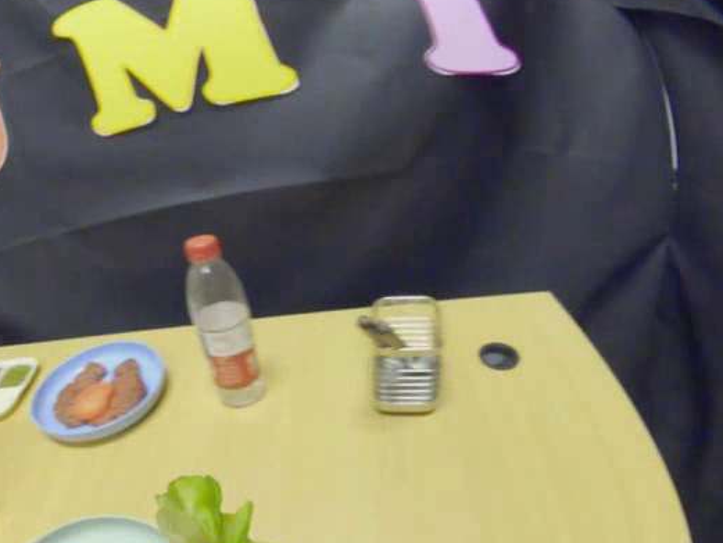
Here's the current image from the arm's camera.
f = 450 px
* **sensor-to-metal rack at x=407, y=354 distance (centimetres):** 49.2
* **distance camera to the spot at pixel x=213, y=388 (centimetres):** 54.1
* **d_depth(the spot at pixel x=10, y=243, the wooden table at x=525, y=499) (centimetres):** 31.5
* **the spot at pixel x=344, y=52 z-depth (centimetres):** 64.9
* **the spot at pixel x=150, y=352 vs the spot at pixel x=329, y=445 farther:** spot at pixel x=150, y=352
* **the spot at pixel x=303, y=289 distance to camera (centimetres):** 81.4
* **camera-to-spot at pixel x=457, y=354 distance (centimetres):** 58.0
